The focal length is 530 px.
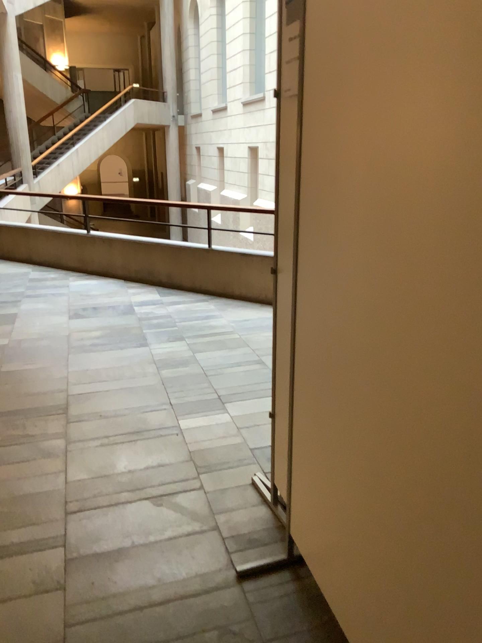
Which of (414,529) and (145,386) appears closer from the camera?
(414,529)

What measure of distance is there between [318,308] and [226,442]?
1487 millimetres

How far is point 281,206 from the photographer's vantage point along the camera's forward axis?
1.83 meters

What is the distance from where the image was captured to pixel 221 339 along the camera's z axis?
431 cm

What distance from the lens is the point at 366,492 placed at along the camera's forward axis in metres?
1.33

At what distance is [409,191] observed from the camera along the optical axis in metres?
1.04

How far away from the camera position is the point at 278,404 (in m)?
2.03

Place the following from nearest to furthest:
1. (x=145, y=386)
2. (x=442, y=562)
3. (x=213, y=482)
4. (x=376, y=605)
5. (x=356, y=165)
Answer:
(x=442, y=562), (x=356, y=165), (x=376, y=605), (x=213, y=482), (x=145, y=386)

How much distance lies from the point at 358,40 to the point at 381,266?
1.64 ft

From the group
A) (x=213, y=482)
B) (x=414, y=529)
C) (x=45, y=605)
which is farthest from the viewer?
(x=213, y=482)

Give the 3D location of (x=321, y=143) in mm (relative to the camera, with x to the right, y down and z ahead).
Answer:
(209, -465, 1405)

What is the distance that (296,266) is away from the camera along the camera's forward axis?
67.8 inches

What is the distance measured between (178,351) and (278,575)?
2.32 meters

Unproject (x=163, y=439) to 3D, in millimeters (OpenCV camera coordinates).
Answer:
(-421, 640, 2840)

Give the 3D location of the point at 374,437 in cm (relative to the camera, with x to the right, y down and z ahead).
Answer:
(31, 28, 127)

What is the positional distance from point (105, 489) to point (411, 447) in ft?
5.61

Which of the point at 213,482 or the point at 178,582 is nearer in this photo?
the point at 178,582

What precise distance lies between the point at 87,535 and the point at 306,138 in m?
1.72

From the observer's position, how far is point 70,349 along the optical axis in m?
4.12

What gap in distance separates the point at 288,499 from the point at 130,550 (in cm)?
66

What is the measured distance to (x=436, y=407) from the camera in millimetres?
1012

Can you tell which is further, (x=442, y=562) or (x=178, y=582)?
(x=178, y=582)

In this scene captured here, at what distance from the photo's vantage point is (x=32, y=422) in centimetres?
303
